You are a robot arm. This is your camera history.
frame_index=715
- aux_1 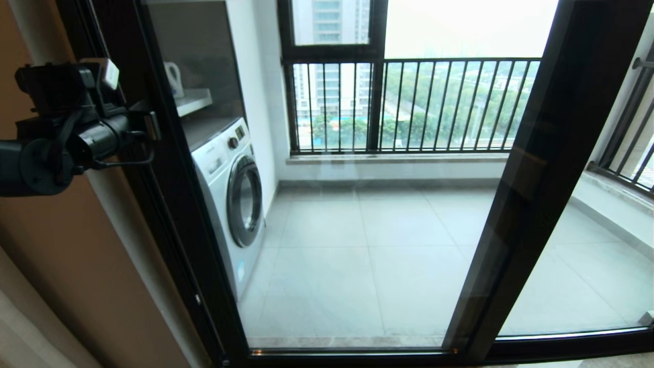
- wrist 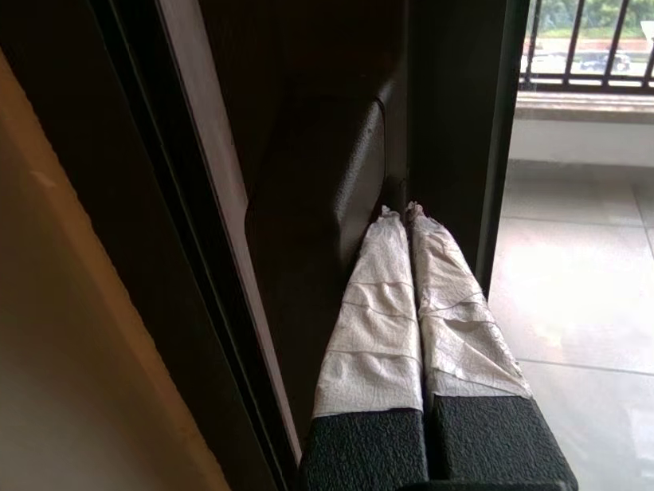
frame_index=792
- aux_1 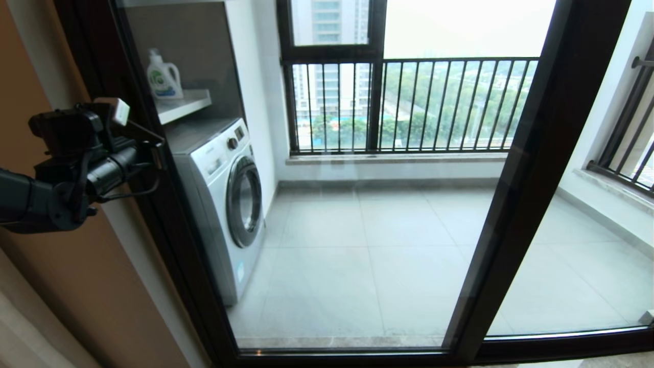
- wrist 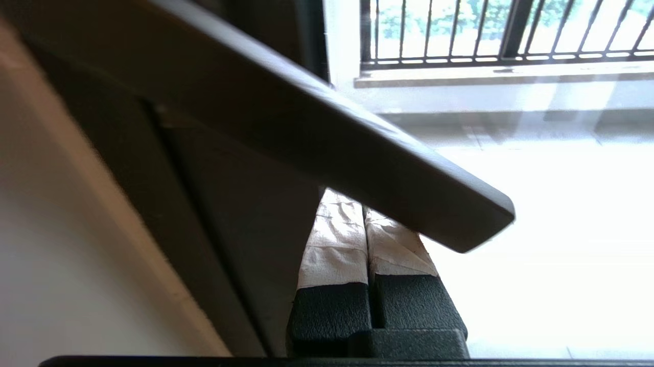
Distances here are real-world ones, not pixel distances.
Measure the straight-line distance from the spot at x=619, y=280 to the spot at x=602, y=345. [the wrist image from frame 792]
Straight line: 26.3 cm.
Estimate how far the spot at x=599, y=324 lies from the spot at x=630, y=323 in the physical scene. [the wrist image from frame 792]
It's about 9.3 cm.
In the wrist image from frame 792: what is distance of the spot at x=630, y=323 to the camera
Looks like 101.0 cm.
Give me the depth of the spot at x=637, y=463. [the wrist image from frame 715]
I'd say 103.5 cm.
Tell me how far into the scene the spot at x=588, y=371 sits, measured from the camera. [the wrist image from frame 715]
Depth: 119.5 cm.
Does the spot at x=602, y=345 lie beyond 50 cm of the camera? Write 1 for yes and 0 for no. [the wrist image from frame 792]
1
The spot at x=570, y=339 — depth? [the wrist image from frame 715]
Approximately 126.6 cm.
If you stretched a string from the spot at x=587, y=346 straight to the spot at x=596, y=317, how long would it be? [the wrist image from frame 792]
Close to 11.2 cm.
